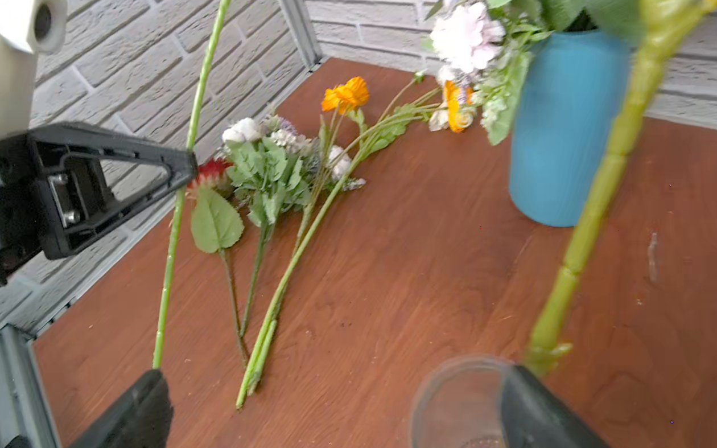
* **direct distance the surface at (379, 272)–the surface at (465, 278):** 0.097m
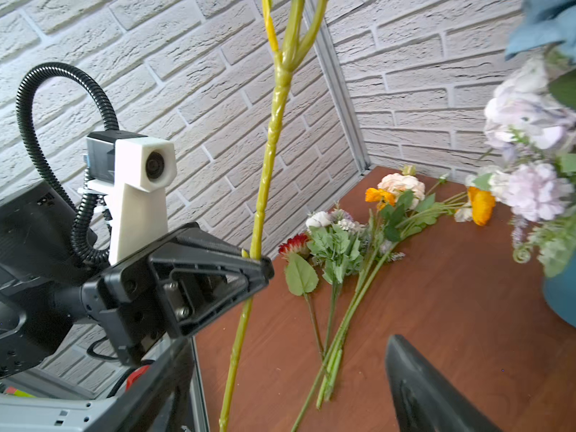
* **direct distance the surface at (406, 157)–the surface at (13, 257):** 0.759m
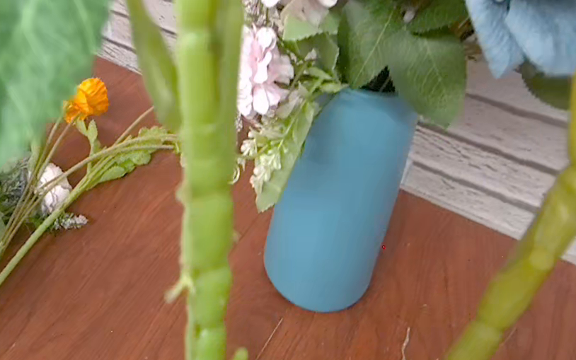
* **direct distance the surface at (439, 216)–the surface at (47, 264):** 0.409m
